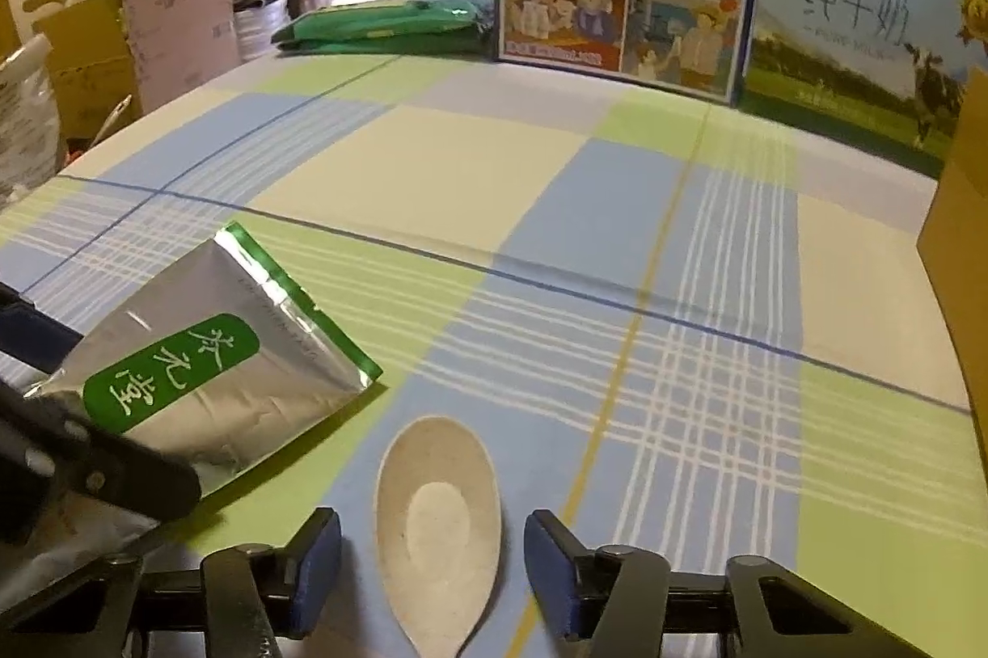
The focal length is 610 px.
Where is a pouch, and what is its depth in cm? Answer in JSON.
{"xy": [213, 369], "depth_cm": 17.6}
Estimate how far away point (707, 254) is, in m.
0.275
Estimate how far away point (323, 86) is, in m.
0.459
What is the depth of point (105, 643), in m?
0.061
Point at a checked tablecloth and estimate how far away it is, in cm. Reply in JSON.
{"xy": [593, 208], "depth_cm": 30.5}
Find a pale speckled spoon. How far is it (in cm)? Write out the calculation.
Location: (437, 521)
Edges: (376, 554), (503, 549)
Span in pixels = √((503 − 376)² + (554 − 549)²) = 127 px
Real span ≈ 3.1 cm
Depth = focal length × real span / span in pixels = 610 × 3.1 / 127 = 14.9 cm
